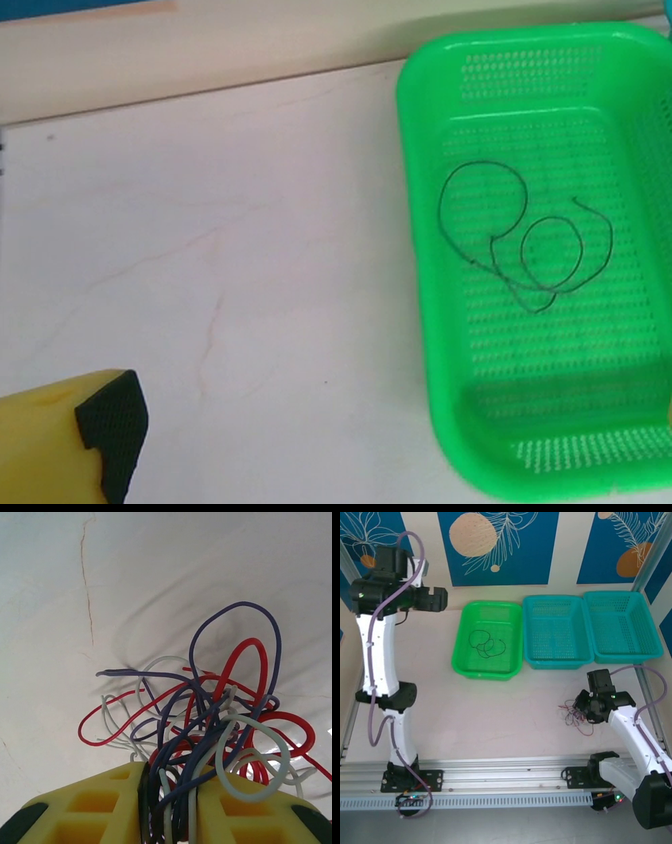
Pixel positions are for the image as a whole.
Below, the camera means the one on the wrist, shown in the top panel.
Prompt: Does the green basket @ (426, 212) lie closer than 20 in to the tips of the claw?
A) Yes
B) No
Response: A)

